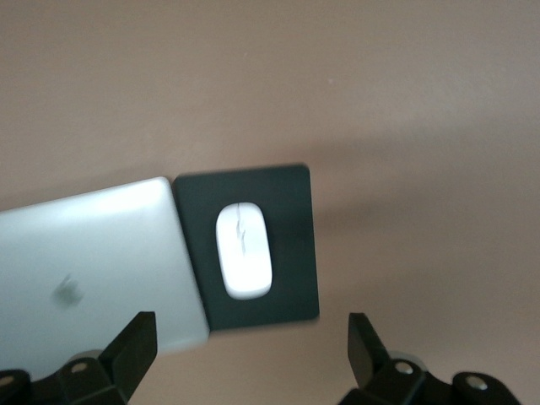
<question>In the approach direction, what's the distance between the fingertips and the mouse in inches?</question>
<answer>9.2</answer>
<question>Aligning with the mouse. Lateral correction? Vertical correction in inches? Use signs: + is right and up.</question>
<answer>(-1.1, 0.7)</answer>
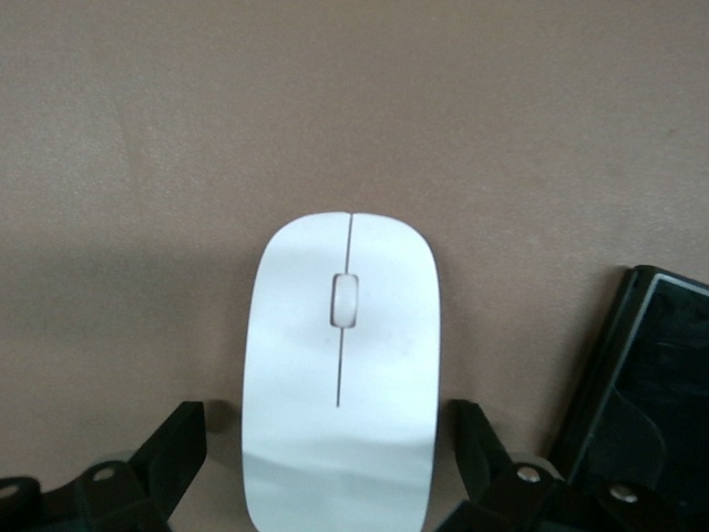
<question>Aligning with the mouse. Lateral correction? Vertical correction in inches? Use signs: + is right and up.</question>
<answer>(0.3, 1.6)</answer>
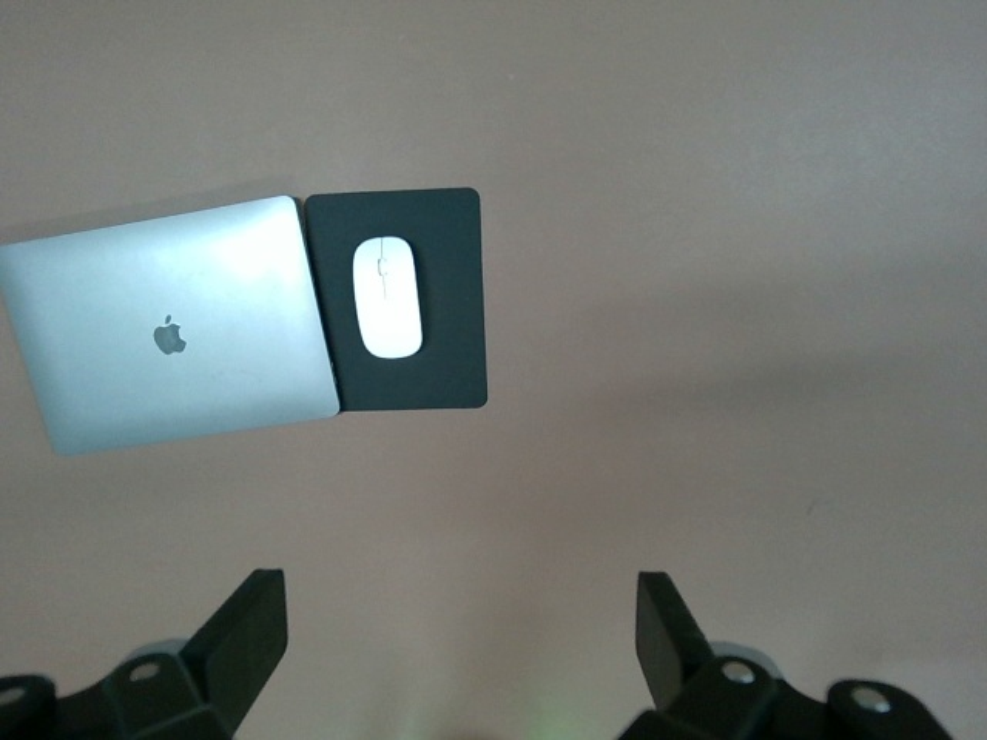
<question>Aligning with the mouse. Lateral correction? Vertical correction in inches? Positive means right and up.</question>
<answer>(-3.8, 4.5)</answer>
